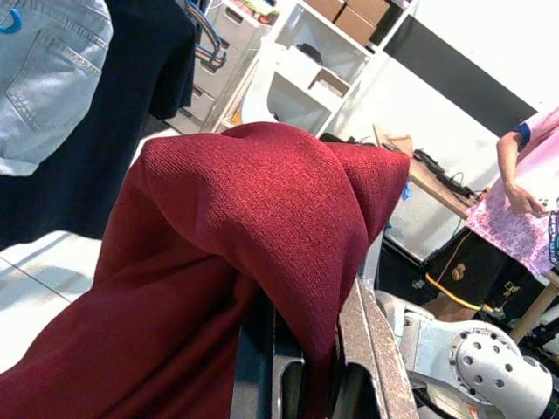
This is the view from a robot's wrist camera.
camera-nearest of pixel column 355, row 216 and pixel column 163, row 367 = Pixel column 355, row 216
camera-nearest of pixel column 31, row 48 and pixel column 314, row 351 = Pixel column 314, row 351
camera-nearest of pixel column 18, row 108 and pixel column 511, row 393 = Pixel column 511, row 393
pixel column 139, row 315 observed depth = 9.6 cm
